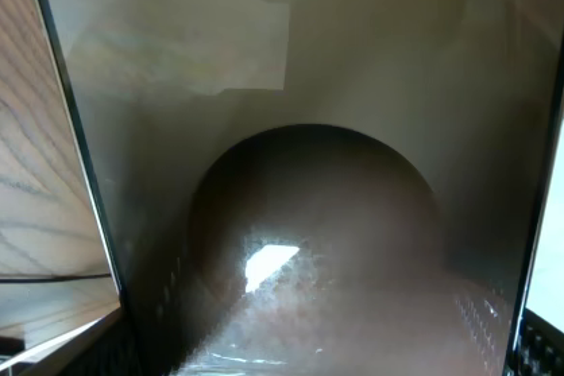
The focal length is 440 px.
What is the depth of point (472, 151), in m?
0.073
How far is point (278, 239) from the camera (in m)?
0.080
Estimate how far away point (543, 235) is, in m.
0.667
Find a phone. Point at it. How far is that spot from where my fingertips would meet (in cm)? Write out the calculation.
Where the fingertips would meet: pixel (331, 332), depth ≈ 9.5 cm
Phone: pixel (312, 76), depth ≈ 6.9 cm
Ahead = object depth − fingertip depth = 6.9 − 9.5 = -2.6 cm
Right of the fingertips ≈ -0.3 cm
Down from the fingertips ≈ -5.0 cm
Total distance = √(ahead² + right² + down²) = √((-2.6)² + (-0.3)² + (-5.0)²) = 5.6 cm
